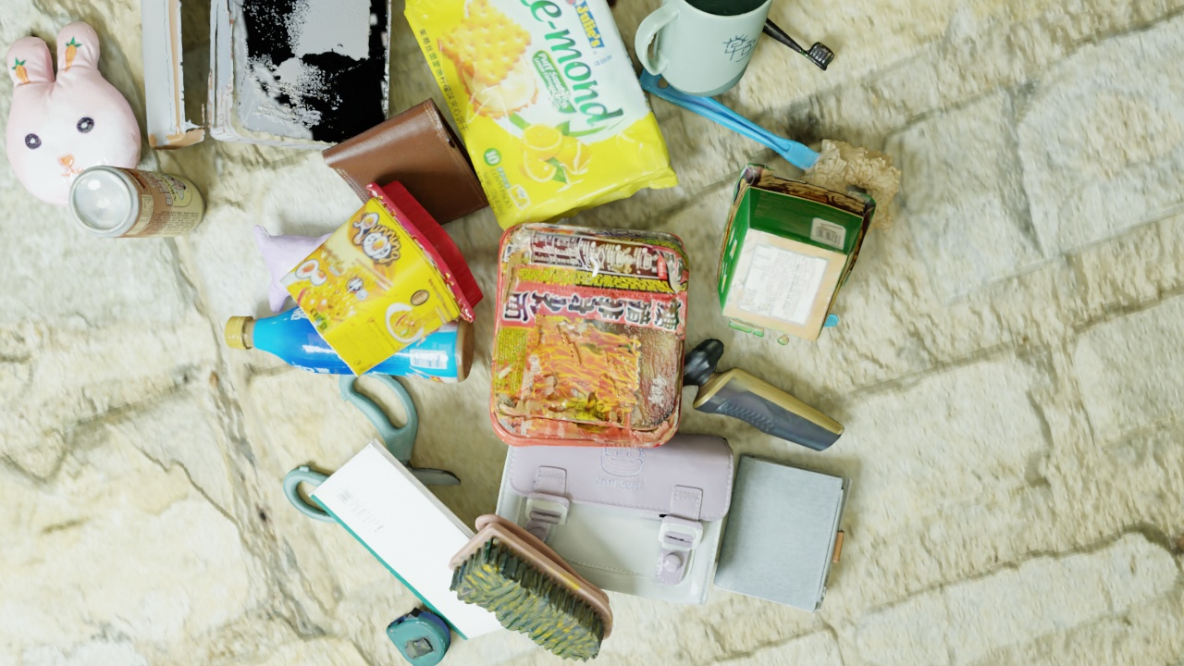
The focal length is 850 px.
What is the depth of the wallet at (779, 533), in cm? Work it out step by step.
Edges: (795, 467), (764, 600)
Actual size across the line of sight ≈ 12.6 cm
Size in the image = √((795 - 764)² + (600 - 467)²) = 137 px
Depth = focal length · actual size / size in the image = 850 · 12.6 / 137 = 78.2 cm
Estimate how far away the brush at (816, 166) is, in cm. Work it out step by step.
Edges: (642, 70), (889, 220)
Actual size across the line of sight ≈ 25.1 cm
Size in the image = √((889 - 642)² + (220 - 70)²) = 289 px
Depth = focal length · actual size / size in the image = 850 · 25.1 / 289 = 73.8 cm
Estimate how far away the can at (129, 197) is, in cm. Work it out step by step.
Edges: (69, 201), (204, 201)
Actual size across the line of sight ≈ 11.6 cm
Size in the image = 204 - 69 = 135 px
Depth = focal length · actual size / size in the image = 850 · 11.6 / 135 = 73.0 cm
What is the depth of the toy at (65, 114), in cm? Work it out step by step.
Edges: (66, 25), (66, 205)
Actual size across the line of sight ≈ 16.1 cm
Size in the image = 205 - 25 = 180 px
Depth = focal length · actual size / size in the image = 850 · 16.1 / 180 = 76.0 cm
